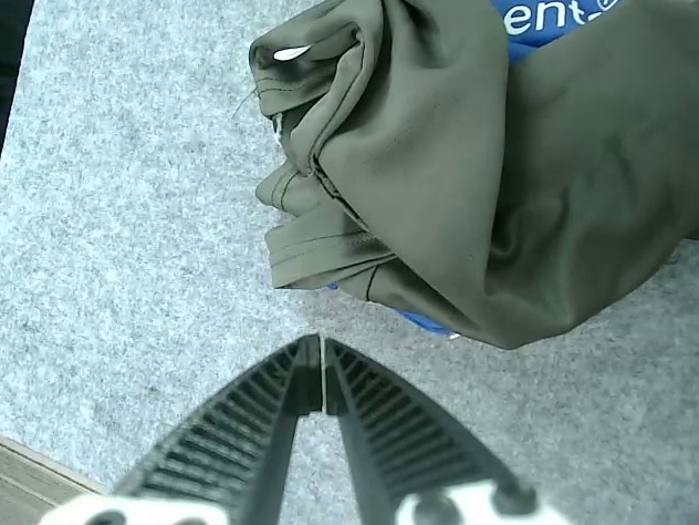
The Euclidean distance from the olive shirt at <484, 186> to the surface at <621, 284> measures 3 in.
Seen from the camera, the olive shirt at <484, 186> lies at a depth of 7 in.
The distance from the camera to the surface at <621, 284> is 8 in.
The distance between the lens and the surface at <649, 228> is 8 in.
Comparing the surface at <437, 294> and the surface at <139, 215>, the smaller distance from the camera belongs to the surface at <437, 294>.
The surface at <512, 48> has a depth from the camera of 9 in.
The real-world distance between the surface at <139, 215> and the surface at <316, 192> is approximately 6 in.
The surface at <316, 192> appears at a camera distance of 10 in.
